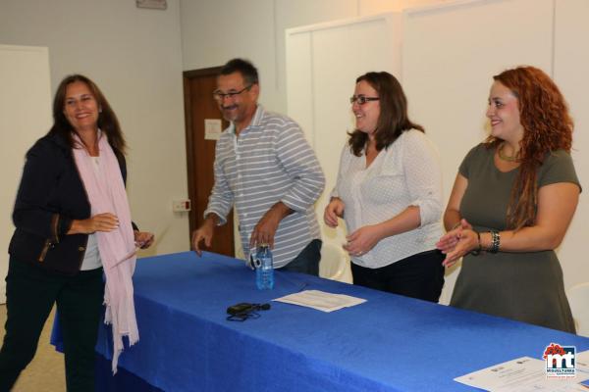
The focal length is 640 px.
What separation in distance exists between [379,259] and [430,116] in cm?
139

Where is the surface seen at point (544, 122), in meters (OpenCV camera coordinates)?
(0.76, -0.23, 1.94)

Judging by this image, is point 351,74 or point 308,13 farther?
point 308,13

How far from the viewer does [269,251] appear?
244cm

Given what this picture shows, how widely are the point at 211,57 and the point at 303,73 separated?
2211mm

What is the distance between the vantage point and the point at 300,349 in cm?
167

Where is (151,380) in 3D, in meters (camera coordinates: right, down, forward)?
(-0.51, 0.66, 2.27)

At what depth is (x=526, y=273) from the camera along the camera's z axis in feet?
6.46

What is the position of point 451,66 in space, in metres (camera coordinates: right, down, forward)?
(0.83, -0.69, 3.39)

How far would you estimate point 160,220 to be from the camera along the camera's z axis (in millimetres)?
6586

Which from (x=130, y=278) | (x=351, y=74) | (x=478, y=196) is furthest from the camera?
(x=351, y=74)

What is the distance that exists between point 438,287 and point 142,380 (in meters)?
1.17

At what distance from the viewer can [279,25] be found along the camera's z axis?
543cm

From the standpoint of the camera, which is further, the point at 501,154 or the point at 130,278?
the point at 130,278

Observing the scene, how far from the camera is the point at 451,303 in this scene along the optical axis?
2152 millimetres

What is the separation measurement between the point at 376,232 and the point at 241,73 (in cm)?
92

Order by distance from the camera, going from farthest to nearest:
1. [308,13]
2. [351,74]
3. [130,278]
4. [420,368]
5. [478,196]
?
[308,13] → [351,74] → [130,278] → [478,196] → [420,368]

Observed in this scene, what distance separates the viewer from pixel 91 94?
2512mm

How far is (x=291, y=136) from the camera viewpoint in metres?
2.64

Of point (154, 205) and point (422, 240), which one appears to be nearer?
point (422, 240)

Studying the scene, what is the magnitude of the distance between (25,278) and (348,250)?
47.9 inches

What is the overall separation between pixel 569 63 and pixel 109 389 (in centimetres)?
251

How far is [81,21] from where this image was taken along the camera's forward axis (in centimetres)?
594
